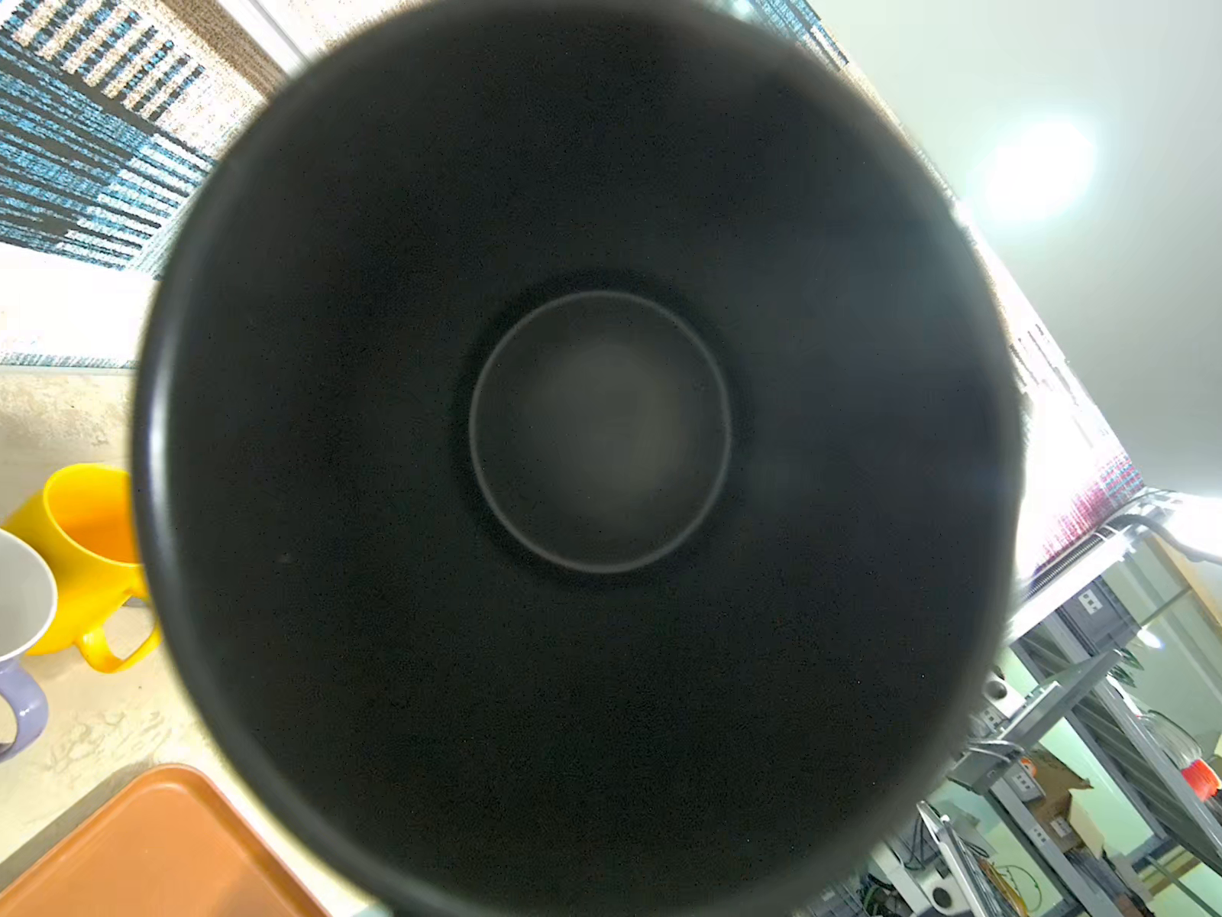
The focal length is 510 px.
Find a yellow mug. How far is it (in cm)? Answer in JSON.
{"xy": [88, 523], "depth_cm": 37.2}
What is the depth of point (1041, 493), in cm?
79.2
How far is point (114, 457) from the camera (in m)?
0.494
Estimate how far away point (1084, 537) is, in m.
0.816
